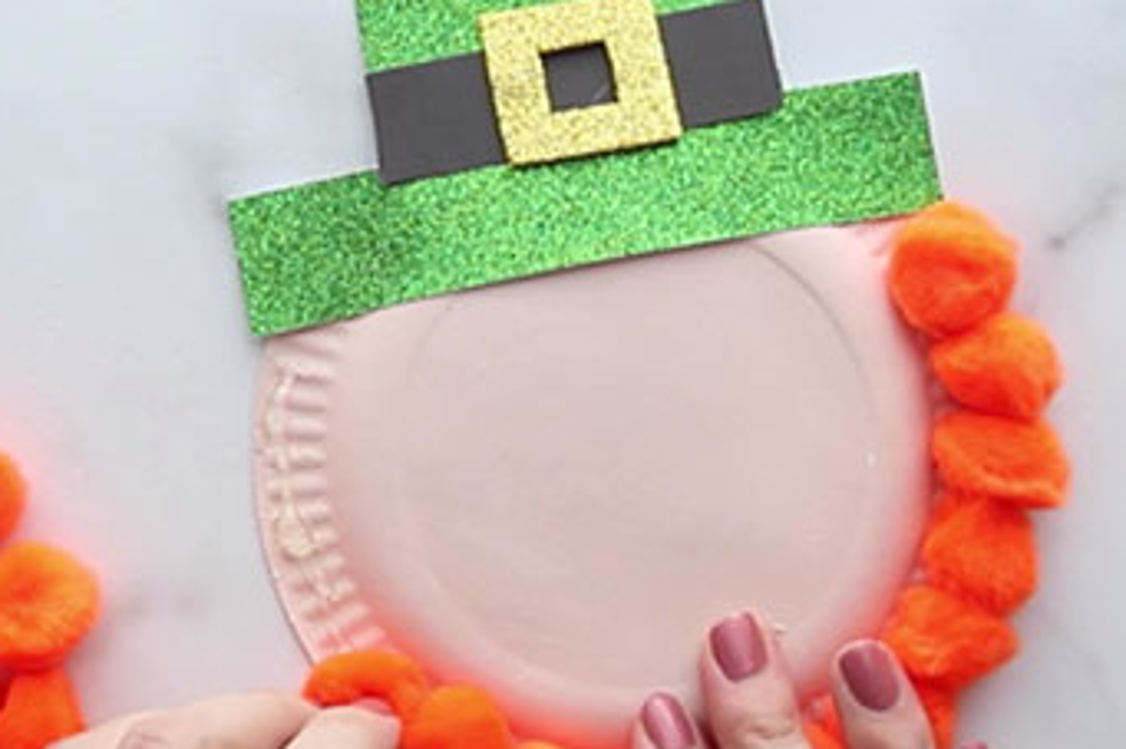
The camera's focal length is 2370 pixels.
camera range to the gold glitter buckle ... 55.4 cm
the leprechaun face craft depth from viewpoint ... 54.9 cm
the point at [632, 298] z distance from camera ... 55.0 cm
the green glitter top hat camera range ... 55.7 cm
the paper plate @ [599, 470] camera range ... 54.5 cm
